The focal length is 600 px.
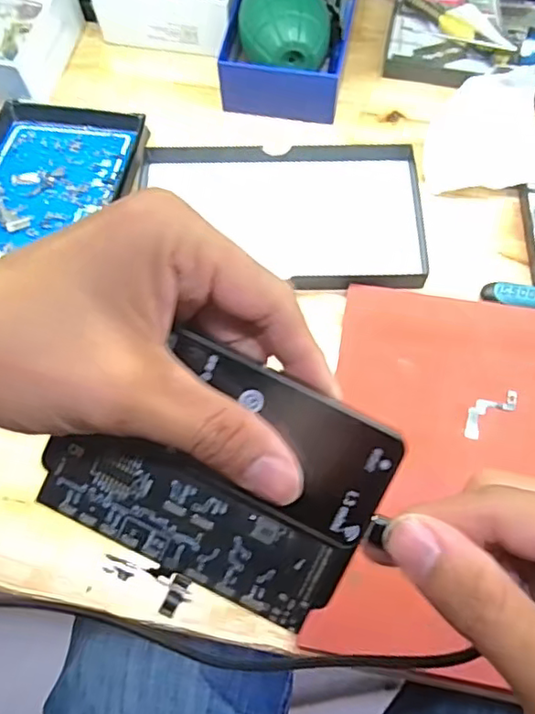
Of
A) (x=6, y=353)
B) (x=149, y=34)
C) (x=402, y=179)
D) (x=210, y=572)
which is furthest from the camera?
(x=149, y=34)

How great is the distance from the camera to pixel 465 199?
1.233 ft

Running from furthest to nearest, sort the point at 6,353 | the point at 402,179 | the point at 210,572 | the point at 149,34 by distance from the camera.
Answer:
the point at 149,34
the point at 402,179
the point at 210,572
the point at 6,353

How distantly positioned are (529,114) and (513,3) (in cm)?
12.7

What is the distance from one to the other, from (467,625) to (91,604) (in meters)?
0.192

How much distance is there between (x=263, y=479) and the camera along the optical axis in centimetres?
18.4

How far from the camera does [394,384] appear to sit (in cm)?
33.0

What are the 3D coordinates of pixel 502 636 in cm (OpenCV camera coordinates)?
(6.5, 7.7, 16.6)

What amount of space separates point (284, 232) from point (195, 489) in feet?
0.674

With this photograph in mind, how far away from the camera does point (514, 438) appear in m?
0.312

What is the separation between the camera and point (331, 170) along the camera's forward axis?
1.271ft

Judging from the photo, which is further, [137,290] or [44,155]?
[44,155]

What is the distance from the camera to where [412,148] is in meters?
0.380

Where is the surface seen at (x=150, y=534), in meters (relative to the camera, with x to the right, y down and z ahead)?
(-0.039, 0.060, 0.204)

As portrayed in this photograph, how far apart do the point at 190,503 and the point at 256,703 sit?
0.952ft

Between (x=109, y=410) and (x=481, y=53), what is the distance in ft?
1.291

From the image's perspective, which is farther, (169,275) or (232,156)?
(232,156)

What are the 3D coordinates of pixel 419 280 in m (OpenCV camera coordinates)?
(0.091, -0.046, 0.353)

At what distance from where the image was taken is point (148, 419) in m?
0.169

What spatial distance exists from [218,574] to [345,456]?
0.193 feet

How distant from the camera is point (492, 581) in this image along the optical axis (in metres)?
0.174

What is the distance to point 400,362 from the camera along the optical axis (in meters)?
0.336
